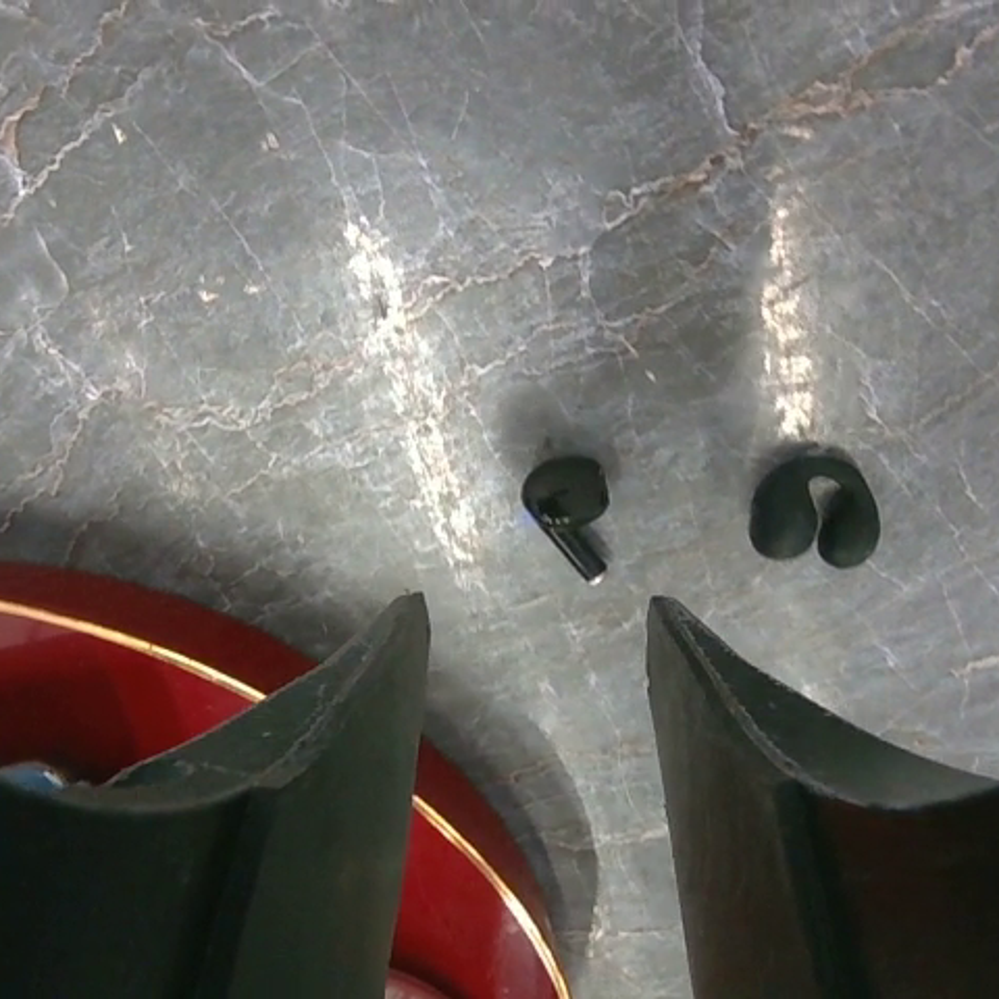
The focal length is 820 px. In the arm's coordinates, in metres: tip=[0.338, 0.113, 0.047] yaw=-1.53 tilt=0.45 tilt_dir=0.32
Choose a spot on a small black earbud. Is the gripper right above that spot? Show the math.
Small black earbud: pixel (567, 488)
Where the gripper would land: (556, 539)
Error right in the image ≈ 0.003 m
Error up in the image ≈ 0.014 m
Image right, in the arm's axes = (cos(yaw), sin(yaw)) = (cos(-1.53), sin(-1.53)) = (0.041, -0.999)
Image up, in the arm's axes = (-sin(yaw), cos(yaw)) = (0.999, 0.041)
Move = error right * image right + error up * image up = 0.003 * (0.041, -0.999) + 0.014 * (0.999, 0.041) = (0.014, -0.002) m
Target = tip + move = (0.338, 0.113) + (0.014, -0.002) = (0.352, 0.111) m
Length of the move = sqrt(0.014^2 + (-0.002)^2) = 0.014 m
Lined up (within 0.02 m)? 0.014 < 0.02, so yes
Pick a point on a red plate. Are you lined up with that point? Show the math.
Red plate: pixel (73, 671)
Where the gripper would land: (556, 539)
Error right in the image ≈ -0.132 m
Error up in the image ≈ -0.050 m
Image right, in the arm's axes = (cos(yaw), sin(yaw)) = (cos(-1.53), sin(-1.53)) = (0.041, -0.999)
Image up, in the arm's axes = (-sin(yaw), cos(yaw)) = (0.999, 0.041)
Move = error right * image right + error up * image up = -0.132 * (0.041, -0.999) + (-0.050) * (0.999, 0.041) = (-0.055, 0.130) m
Target = tip + move = (0.338, 0.113) + (-0.055, 0.130) = (0.283, 0.243) m
Length of the move = sqrt((-0.055)^2 + 0.130^2) = 0.141 m
Lined up (within 0.02 m)? 0.141 >= 0.02, so no
